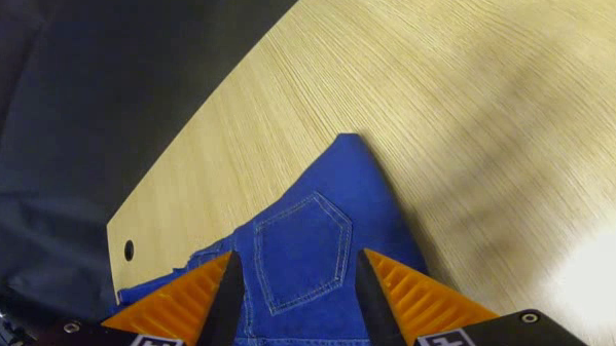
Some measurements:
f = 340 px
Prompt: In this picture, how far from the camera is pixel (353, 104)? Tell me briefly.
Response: The camera sees pixel (353, 104) at a depth of 33.7 cm.

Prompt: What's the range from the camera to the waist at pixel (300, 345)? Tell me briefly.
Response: The depth of the waist at pixel (300, 345) is 25.1 cm.

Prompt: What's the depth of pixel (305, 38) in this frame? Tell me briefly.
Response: Pixel (305, 38) has a depth from the camera of 40.7 cm.

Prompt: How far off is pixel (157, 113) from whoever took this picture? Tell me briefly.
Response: The camera is separated from pixel (157, 113) by 48.9 cm.

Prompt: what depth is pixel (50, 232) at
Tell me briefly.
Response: Relative to the camera, pixel (50, 232) sits at a depth of 63.0 cm.

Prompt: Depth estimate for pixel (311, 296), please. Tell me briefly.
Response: Pixel (311, 296) is at a depth of 25.4 cm.

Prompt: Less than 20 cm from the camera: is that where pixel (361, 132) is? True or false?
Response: false

